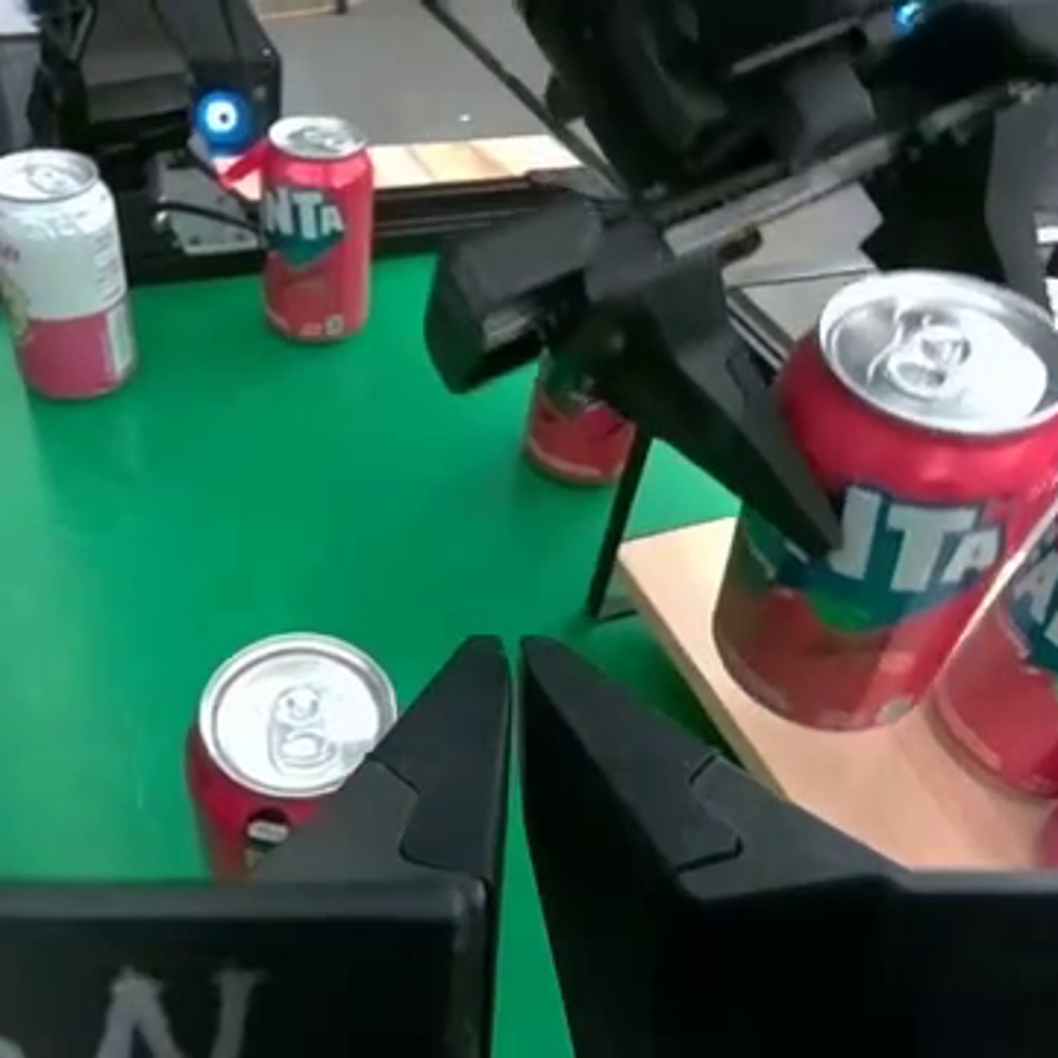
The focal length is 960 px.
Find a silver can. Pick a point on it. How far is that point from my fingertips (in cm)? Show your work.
Where the fingertips would meet: at (530, 688), depth ~ 10.9 cm
Silver can: at (48, 210), depth ~ 46.4 cm
Forward = object depth - fingertip depth = 46.4 - 10.9 = 35.5 cm
Right of the fingertips ~ -19.9 cm
Down from the fingertips ~ -17.1 cm
Total distance = sqrt(forward**2 + right**2 + down**2) = sqrt(35.5**2 + (-19.9)**2 + (-17.1)**2) = 44.1 cm
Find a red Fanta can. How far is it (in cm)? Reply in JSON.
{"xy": [930, 377], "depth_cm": 20.5}
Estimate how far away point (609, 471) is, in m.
0.518
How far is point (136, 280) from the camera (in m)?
0.627
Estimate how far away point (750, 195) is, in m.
0.229
